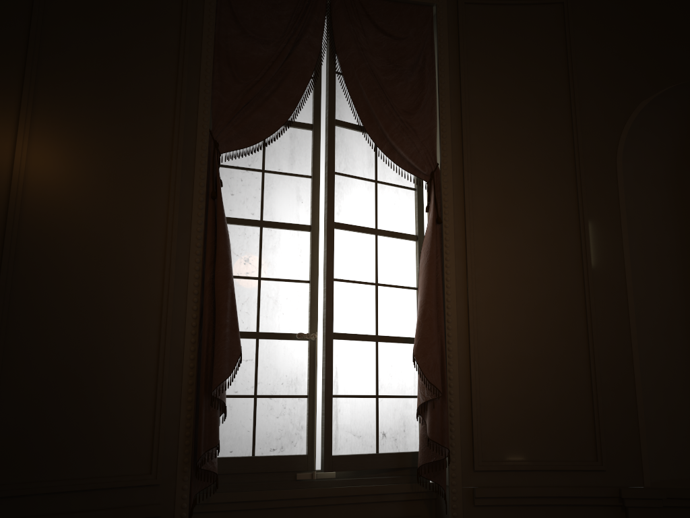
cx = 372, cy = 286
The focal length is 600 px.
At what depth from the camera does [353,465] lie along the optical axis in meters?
3.13

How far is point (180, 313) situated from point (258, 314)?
1.63ft

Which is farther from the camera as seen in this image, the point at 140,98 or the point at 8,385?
the point at 140,98

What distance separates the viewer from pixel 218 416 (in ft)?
9.07

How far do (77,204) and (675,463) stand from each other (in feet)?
11.3

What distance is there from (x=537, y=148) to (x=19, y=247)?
2.73 metres

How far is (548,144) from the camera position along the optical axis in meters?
3.53

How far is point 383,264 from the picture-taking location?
11.4 feet

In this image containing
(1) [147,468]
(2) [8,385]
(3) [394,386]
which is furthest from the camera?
(3) [394,386]

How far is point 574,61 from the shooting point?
359cm

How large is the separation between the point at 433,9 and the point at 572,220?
1577mm

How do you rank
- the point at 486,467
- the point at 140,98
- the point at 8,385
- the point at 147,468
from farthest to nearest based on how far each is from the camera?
1. the point at 486,467
2. the point at 140,98
3. the point at 147,468
4. the point at 8,385

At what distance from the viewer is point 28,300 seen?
2436mm

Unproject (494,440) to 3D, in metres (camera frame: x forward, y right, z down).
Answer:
(3.19, 0.65, 0.82)

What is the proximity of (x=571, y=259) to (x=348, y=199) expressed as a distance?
1.31 metres

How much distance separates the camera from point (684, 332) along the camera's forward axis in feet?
11.8

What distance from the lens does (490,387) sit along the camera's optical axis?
3.24m

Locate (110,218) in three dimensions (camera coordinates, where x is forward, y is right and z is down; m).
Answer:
(2.70, -1.18, -0.31)

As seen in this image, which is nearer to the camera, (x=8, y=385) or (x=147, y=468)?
(x=8, y=385)

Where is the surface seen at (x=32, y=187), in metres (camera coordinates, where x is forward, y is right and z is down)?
(2.51, -1.43, -0.42)

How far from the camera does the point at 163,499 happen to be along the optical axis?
104 inches

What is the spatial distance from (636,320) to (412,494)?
1619 mm
